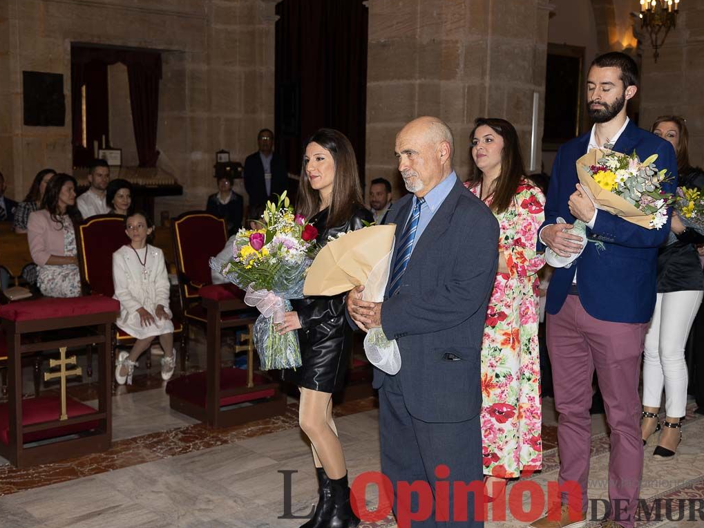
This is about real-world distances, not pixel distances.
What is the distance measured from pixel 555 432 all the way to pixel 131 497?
250cm

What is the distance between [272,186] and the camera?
10.5 meters

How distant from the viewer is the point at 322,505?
3.55m

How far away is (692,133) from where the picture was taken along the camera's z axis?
1021cm

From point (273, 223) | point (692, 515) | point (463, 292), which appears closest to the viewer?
point (463, 292)

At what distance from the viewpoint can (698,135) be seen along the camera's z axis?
1011 cm

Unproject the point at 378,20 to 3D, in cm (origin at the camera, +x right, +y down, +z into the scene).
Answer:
(23, -209, 727)

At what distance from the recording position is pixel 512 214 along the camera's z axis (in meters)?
3.70

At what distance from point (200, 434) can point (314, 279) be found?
238 cm

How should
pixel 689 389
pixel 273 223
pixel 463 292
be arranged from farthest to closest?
pixel 689 389, pixel 273 223, pixel 463 292

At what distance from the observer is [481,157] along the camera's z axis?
375 cm

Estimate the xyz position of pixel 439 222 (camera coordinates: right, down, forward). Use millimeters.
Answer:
(284, -135, 2738)

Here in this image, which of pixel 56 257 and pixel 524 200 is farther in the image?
pixel 56 257

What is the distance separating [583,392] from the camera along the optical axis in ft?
11.6

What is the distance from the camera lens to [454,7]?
6841 millimetres

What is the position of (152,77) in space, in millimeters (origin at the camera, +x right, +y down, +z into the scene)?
(-2829, -2648, 11982)

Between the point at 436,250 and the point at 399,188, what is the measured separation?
4594 millimetres

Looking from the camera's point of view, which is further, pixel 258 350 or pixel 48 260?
pixel 48 260

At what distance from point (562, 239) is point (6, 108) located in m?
8.77

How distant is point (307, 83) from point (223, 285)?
28.4 feet

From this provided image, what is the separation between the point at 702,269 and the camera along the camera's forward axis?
17.2 ft

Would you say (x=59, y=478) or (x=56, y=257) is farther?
(x=56, y=257)

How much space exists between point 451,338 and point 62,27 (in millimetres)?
9115
